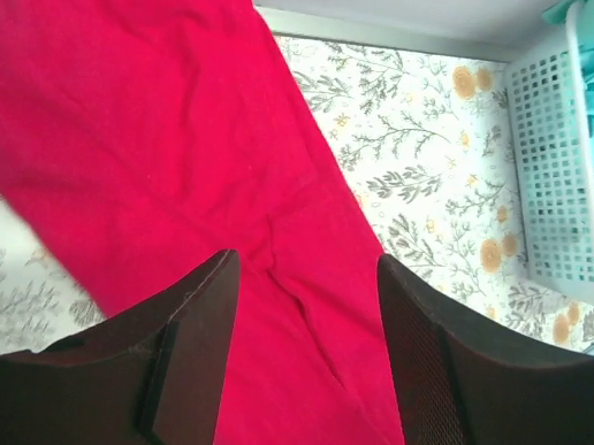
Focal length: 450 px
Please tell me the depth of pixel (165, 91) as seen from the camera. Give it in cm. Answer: 31.6
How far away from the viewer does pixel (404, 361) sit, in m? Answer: 0.104
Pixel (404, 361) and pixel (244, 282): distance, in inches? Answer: 9.7
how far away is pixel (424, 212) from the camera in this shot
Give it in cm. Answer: 45.9
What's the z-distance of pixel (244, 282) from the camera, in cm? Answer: 34.3
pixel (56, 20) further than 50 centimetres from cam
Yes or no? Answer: no
